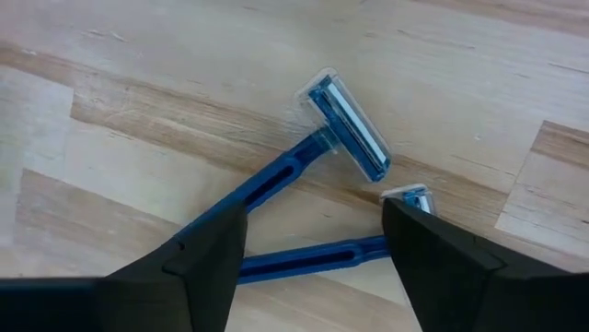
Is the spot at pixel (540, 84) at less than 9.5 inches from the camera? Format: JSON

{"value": true}

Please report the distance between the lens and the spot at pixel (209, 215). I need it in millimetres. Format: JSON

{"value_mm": 128}

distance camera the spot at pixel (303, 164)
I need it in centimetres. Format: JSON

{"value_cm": 11.8}

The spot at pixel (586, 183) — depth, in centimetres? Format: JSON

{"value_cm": 11.0}

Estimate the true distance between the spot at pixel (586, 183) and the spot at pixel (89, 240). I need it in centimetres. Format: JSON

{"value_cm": 21.0}

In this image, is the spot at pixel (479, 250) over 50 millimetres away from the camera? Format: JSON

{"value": true}

